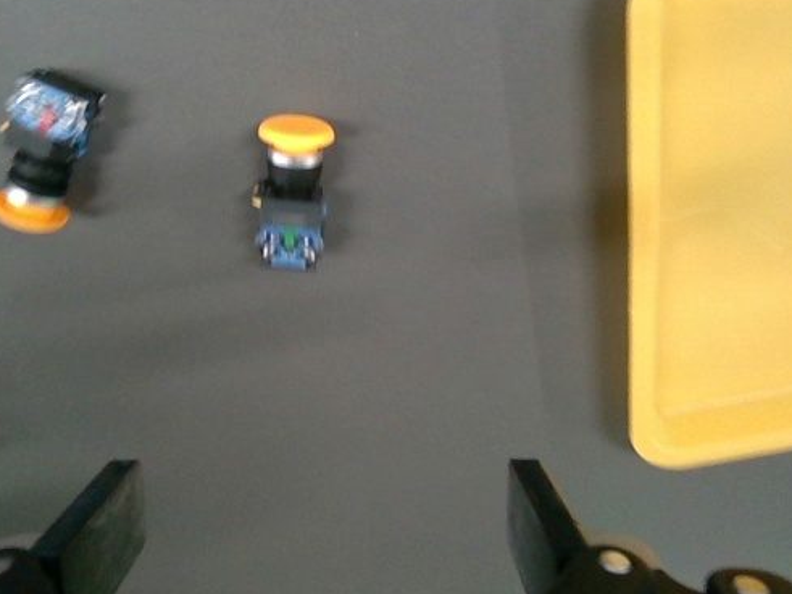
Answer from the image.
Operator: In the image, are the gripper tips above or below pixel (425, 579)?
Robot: Above
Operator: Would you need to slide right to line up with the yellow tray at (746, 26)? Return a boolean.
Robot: True
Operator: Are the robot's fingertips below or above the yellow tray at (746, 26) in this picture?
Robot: Below
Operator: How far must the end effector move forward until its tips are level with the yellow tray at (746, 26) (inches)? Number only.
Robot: 6.7
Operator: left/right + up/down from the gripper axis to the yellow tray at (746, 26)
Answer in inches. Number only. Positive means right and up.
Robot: (8.4, 6.4)
